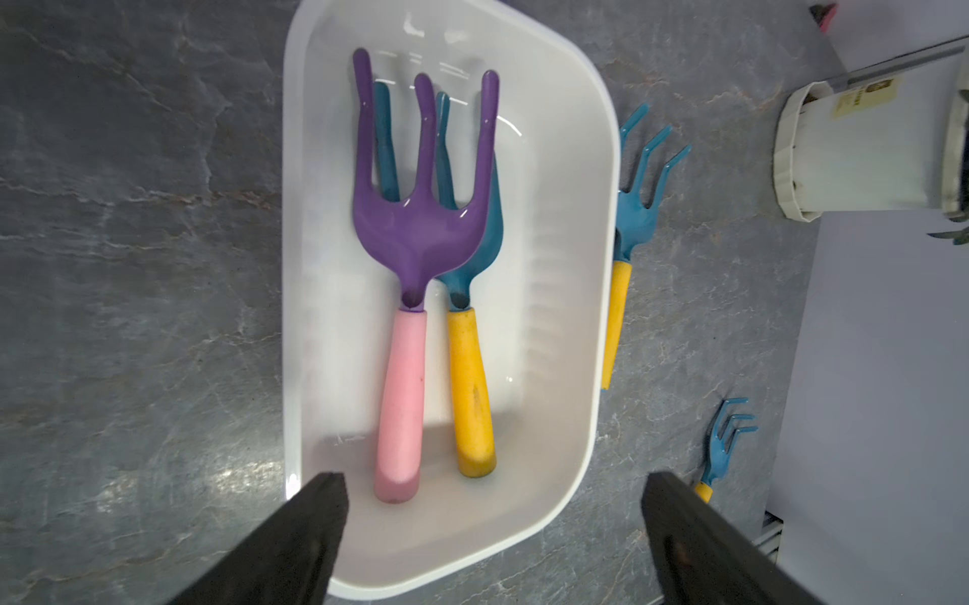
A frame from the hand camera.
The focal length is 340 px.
[request] Do we move right or left to line up with the yellow handle at <469, 387>? Answer in a sentence.
[reply] To bring the tool in line with the yellow handle at <469, 387>, nudge it left.
[request] In gripper-forward terms, how far away is the yellow handle at <469, 387> from the tips? Answer in a sentence.
[reply] Moving straight along its axis, the tool tip reaches the level of the yellow handle at <469, 387> after 9.9 centimetres.
[request] Does the extended centerline of the gripper come within 3 centimetres of the pink handle at <401, 406>?
[reply] No
[request] How far ahead of your fingertips is the pink handle at <401, 406>, counting only the way the gripper faces? Answer in a sentence.
[reply] To be level with the pink handle at <401, 406>, the gripper must still advance 7.6 centimetres.
